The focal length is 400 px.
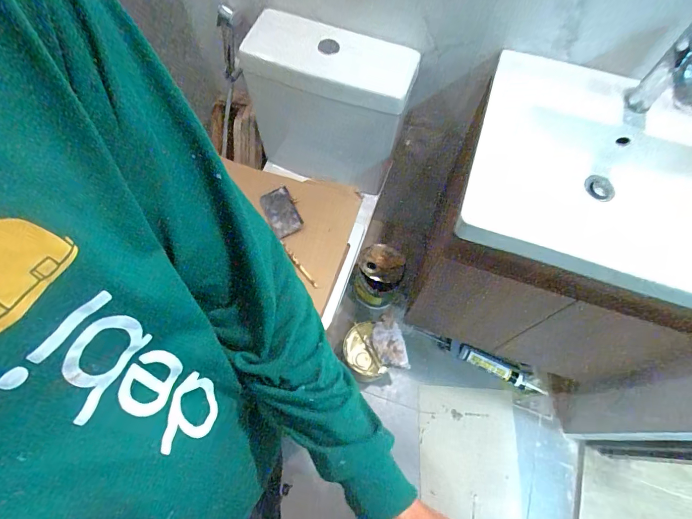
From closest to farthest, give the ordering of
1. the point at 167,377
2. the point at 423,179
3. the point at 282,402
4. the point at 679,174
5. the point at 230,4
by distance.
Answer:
the point at 167,377 < the point at 282,402 < the point at 679,174 < the point at 230,4 < the point at 423,179

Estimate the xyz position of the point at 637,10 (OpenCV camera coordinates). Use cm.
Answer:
(54.4, -46.3, 74.0)

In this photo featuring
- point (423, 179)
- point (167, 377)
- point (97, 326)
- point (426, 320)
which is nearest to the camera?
point (97, 326)

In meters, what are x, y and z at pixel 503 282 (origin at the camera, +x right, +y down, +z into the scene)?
(0.458, 0.068, 1.157)

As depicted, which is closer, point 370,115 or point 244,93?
point 370,115

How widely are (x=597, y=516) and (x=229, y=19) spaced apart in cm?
166.7

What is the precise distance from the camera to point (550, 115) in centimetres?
79.2

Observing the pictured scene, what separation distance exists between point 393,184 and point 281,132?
0.358 meters

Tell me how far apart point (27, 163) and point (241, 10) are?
80.7 centimetres

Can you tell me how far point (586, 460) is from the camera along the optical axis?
122.7cm

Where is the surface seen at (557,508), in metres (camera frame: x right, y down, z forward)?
(0.629, 0.741, 1.183)

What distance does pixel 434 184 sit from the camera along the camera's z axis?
113.5 cm

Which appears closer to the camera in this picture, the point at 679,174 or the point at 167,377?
the point at 167,377

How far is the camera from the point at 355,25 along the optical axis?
836 millimetres

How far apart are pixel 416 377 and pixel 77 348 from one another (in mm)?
1203

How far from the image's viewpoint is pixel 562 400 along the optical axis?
1.245 metres

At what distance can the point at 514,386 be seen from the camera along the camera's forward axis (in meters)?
1.287

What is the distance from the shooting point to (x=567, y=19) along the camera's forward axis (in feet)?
2.405

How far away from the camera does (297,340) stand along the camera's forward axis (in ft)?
1.160

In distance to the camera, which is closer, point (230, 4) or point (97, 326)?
point (97, 326)

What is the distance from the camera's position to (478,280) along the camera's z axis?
118.7 cm

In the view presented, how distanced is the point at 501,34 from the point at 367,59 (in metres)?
0.353

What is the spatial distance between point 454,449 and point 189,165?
126.4 centimetres
